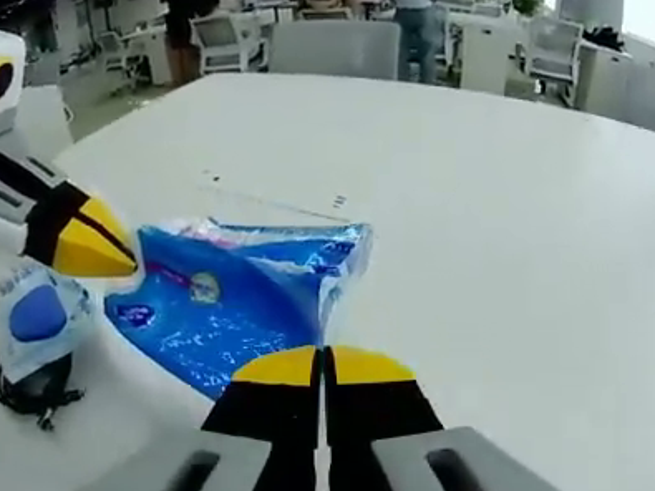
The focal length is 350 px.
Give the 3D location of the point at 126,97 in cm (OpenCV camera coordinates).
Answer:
(-248.9, -174.7, 351.0)

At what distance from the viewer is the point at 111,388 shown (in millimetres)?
250

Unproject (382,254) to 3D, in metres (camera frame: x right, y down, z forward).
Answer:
(0.059, 0.010, 0.373)

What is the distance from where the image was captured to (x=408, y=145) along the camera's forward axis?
565mm

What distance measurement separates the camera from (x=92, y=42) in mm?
3844

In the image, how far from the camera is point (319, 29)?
3.176 ft

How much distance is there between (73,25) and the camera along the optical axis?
351.7 centimetres

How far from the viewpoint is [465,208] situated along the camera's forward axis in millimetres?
424

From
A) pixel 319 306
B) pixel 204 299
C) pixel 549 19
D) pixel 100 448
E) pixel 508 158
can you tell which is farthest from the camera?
pixel 549 19

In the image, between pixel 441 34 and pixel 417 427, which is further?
pixel 441 34

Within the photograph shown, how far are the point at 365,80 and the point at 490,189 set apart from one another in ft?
1.88

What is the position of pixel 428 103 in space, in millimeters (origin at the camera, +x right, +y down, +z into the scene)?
(232, -312, 718)

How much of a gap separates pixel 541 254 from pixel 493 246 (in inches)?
2.41

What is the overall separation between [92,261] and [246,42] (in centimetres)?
287.3

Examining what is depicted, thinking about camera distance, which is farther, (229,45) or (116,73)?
(116,73)

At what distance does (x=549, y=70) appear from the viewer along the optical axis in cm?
221.2

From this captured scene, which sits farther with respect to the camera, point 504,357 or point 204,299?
point 504,357

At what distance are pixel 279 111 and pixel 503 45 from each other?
8.411 ft

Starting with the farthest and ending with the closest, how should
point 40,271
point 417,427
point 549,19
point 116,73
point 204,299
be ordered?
1. point 116,73
2. point 549,19
3. point 40,271
4. point 204,299
5. point 417,427

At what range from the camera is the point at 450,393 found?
24.9 cm

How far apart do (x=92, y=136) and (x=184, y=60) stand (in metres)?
3.00

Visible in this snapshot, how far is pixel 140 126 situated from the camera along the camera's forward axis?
2.340 ft

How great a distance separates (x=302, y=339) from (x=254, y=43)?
3.09m
